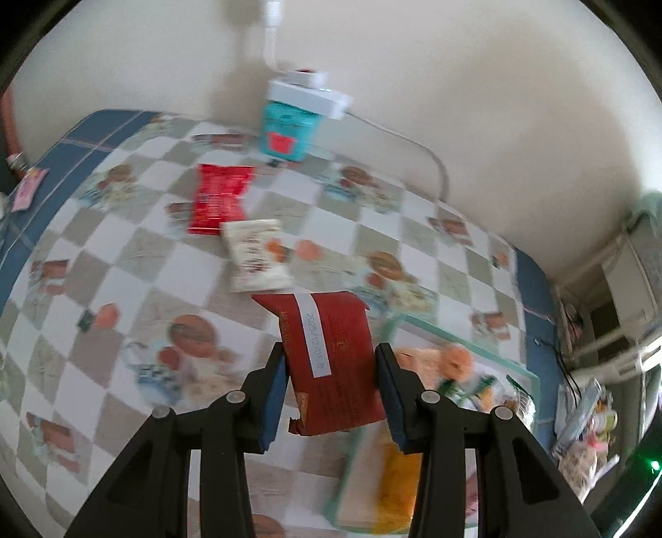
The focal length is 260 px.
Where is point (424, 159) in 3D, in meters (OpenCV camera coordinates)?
(0.167, -0.221, 0.387)

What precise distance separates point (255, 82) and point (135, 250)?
327 mm

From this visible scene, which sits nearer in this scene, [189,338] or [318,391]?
[318,391]

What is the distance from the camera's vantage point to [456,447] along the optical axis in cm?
5.1

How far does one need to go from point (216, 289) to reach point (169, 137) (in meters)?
0.324

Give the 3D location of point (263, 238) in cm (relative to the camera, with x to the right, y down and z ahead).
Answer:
(-7.2, -5.0, 26.5)

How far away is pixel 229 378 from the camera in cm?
20.9

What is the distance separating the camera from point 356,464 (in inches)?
7.87

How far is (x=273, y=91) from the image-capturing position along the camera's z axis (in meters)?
0.282

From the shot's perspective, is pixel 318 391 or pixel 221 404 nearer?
pixel 221 404

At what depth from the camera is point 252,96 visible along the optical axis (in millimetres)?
336

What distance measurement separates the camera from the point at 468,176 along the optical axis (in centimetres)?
38.9

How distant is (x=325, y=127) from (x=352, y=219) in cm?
18.6

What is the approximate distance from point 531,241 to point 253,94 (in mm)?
658

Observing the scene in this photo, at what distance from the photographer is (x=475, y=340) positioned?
313 millimetres

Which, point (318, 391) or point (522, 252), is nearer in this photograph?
point (318, 391)

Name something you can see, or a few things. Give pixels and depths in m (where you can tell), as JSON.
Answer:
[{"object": "worktop", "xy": [124, 269], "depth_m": 0.217}, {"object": "white packet", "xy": [257, 257], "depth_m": 0.252}, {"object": "bright red packet", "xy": [219, 199], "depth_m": 0.248}, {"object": "green-rimmed tray", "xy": [468, 339]}, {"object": "dark red snack packet", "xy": [331, 364], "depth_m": 0.099}, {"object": "teal box", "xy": [288, 128], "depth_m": 0.313}]

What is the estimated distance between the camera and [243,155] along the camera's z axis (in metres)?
0.351
